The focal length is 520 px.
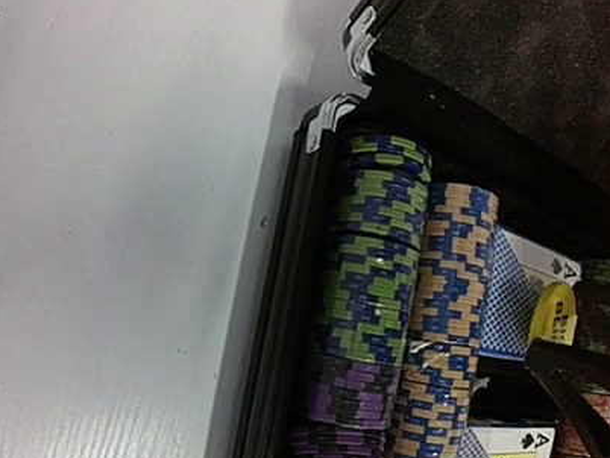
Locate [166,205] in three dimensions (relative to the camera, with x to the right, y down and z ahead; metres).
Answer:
(-0.053, -0.009, 0.192)

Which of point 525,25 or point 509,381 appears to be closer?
point 525,25

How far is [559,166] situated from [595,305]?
77mm

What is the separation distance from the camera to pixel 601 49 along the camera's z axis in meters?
0.202

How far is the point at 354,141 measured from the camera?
195mm

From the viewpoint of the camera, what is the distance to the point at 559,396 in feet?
0.696

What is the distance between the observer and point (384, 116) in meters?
0.199

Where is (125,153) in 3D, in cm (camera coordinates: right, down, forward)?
(-6.7, -2.9, 18.5)

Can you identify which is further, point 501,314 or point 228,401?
point 501,314

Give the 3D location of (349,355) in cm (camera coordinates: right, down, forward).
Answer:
(1.6, 4.4, 17.5)

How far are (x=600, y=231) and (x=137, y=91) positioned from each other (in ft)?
0.871

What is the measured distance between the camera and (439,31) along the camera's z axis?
0.635ft

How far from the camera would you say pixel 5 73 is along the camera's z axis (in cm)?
16.4

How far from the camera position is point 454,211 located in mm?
209

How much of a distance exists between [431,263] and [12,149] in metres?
0.167

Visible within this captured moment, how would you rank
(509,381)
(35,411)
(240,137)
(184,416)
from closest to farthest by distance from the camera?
(35,411) → (184,416) → (240,137) → (509,381)

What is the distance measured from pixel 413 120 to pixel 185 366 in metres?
0.132

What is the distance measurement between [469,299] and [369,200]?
60 mm

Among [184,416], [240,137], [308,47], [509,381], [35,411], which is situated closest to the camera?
[35,411]

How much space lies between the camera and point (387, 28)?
189mm

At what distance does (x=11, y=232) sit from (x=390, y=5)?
0.156m

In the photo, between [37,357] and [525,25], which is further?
[525,25]

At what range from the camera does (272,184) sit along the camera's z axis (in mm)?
215
